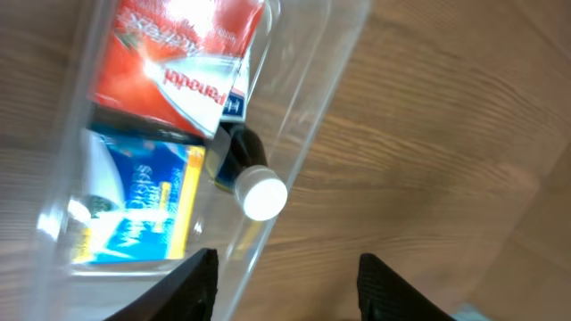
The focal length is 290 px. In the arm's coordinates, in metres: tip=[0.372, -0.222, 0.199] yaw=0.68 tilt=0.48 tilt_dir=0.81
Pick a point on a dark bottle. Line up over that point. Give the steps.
Dark bottle: at (244, 178)
Going straight down, the gripper lands at: (184, 122)
Gap right in the image ~ 0.019 m
Gap up in the image ~ -0.014 m
Image right, in the arm's axes = (cos(yaw), sin(yaw)) = (cos(0.68), sin(0.68)) = (0.778, 0.629)
Image up, in the arm's axes = (-sin(yaw), cos(yaw)) = (-0.629, 0.778)
Move = gap right * image right + gap up * image up = 0.019 * (0.778, 0.629) + (-0.014) * (-0.629, 0.778) = (0.024, 0.001) m
New position = tip + move = (0.372, -0.222) + (0.024, 0.001) = (0.396, -0.221) m
Distance to move = sqrt(0.024**2 + 0.001**2) = 0.024 m
Lined up to begin with (within 0.02 m)? 0.024 >= 0.02, so no
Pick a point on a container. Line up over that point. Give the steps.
Container: at (306, 37)
Going straight down, the gripper lands at: (184, 122)
Gap right in the image ~ 0.118 m
Gap up in the image ~ 0.072 m
Image right, in the arm's axes = (cos(yaw), sin(yaw)) = (cos(0.68), sin(0.68)) = (0.778, 0.629)
Image up, in the arm's axes = (-sin(yaw), cos(yaw)) = (-0.629, 0.778)
Move = gap right * image right + gap up * image up = 0.118 * (0.778, 0.629) + 0.072 * (-0.629, 0.778) = (0.047, 0.130) m
New position = tip + move = (0.372, -0.222) + (0.047, 0.130) = (0.419, -0.092) m
Distance to move = sqrt(0.047**2 + 0.130**2) = 0.138 m
Lined up to begin with (within 0.02 m)? 0.138 >= 0.02, so no
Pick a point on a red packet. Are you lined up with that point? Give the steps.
Red packet: at (179, 43)
Going straight down, the gripper lands at: (184, 122)
Gap right in the image ~ -0.008 m
Gap up in the image ~ 0.066 m
Image right, in the arm's axes = (cos(yaw), sin(yaw)) = (cos(0.68), sin(0.68)) = (0.778, 0.629)
Image up, in the arm's axes = (-sin(yaw), cos(yaw)) = (-0.629, 0.778)
Move = gap right * image right + gap up * image up = -0.008 * (0.778, 0.629) + 0.066 * (-0.629, 0.778) = (-0.048, 0.046) m
New position = tip + move = (0.372, -0.222) + (-0.048, 0.046) = (0.324, -0.176) m
Distance to move = sqrt((-0.048)**2 + 0.046**2) = 0.066 m
Lined up (within 0.02 m)? 0.066 >= 0.02, so no
